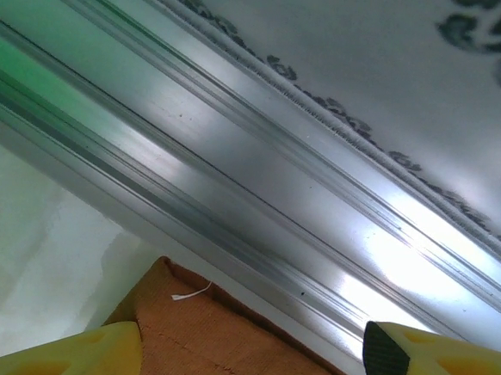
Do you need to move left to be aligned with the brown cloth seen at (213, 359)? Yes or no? Yes.
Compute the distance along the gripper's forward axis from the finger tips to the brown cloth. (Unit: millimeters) 6 millimeters.
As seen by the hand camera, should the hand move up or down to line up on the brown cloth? Down.
